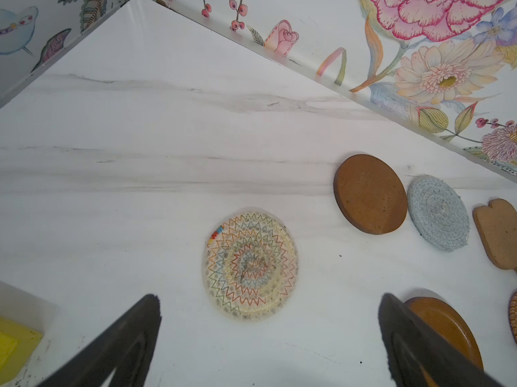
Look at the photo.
Query: Looking at the image, how far left or right of the fingertips is the yellow block at pixel (4,342)? Say it as you would aloud.
Result: Seven inches to the left
Query: Moving forward 2 inches along where it's aimed, does the hand stay short of the yellow block at pixel (4,342)? Yes or no?
Result: No
Query: How far forward is the grey woven coaster at pixel (435,206), measured from the fingertips along where the gripper points? Say it as you would aloud.
Result: Nine inches
Query: Current distance from fingertips to the plain dark brown disc coaster at pixel (368,187)? Say it as you would aloud.
Result: Ten inches
Query: Along the tool's pointing axis, how far past the tip is the tan flower-shaped coaster at pixel (514,248)? Say it as you would aloud.
Result: Eight inches
Query: Is the gripper more to the left than the tan flower-shaped coaster at pixel (514,248) is? Yes or no?
Result: Yes
Query: Lateral offset, tool tip to the grey woven coaster at pixel (435,206)? Say it as you would aloud.
Result: Ten inches to the right
